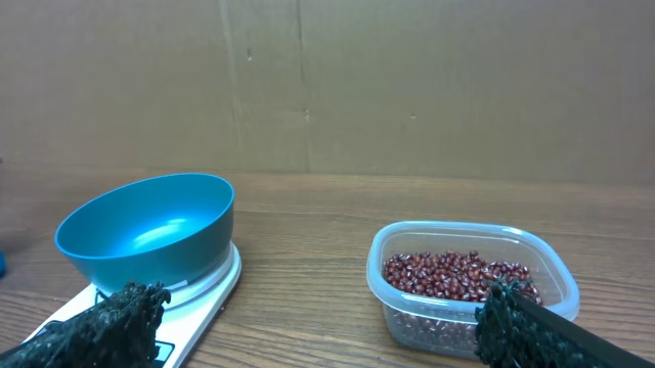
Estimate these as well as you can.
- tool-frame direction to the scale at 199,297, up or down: Down.
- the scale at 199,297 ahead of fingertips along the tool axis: 17.6cm.
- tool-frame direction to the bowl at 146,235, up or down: Down.
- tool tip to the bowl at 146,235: 37.0cm.
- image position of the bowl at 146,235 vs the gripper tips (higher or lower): Higher.
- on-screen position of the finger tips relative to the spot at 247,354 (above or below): Above.
